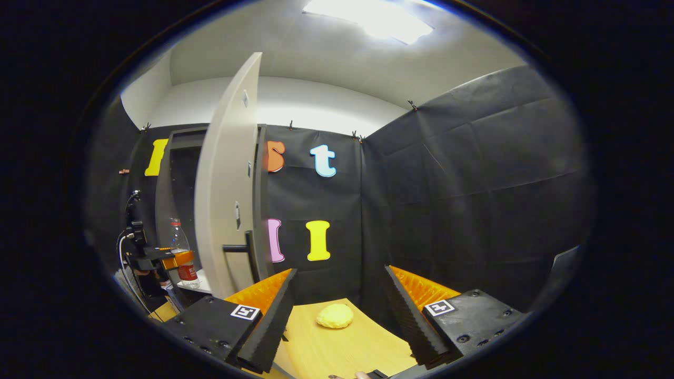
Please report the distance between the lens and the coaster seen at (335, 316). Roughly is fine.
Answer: 0.54 m
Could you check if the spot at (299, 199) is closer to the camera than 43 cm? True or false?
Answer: false
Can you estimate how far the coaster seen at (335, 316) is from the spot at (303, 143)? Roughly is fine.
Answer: 1.19 m
